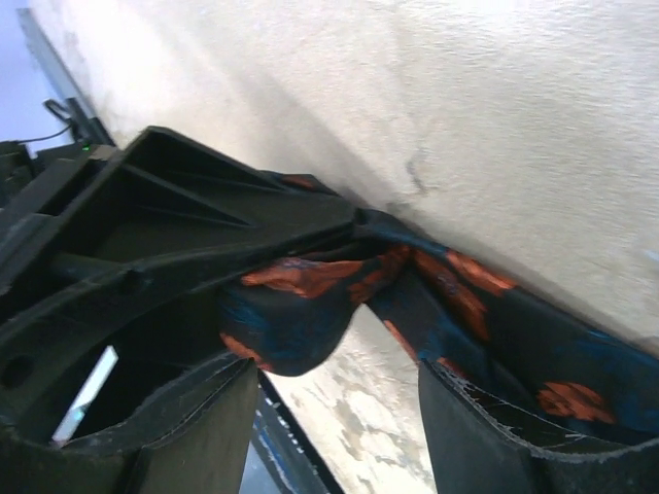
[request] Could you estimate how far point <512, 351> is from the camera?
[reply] 5.3 inches
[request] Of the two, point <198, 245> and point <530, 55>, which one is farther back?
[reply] point <198, 245>
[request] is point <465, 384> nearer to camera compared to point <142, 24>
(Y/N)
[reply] Y
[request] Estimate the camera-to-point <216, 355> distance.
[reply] 6.4 inches
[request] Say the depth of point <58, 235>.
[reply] 4.8 inches
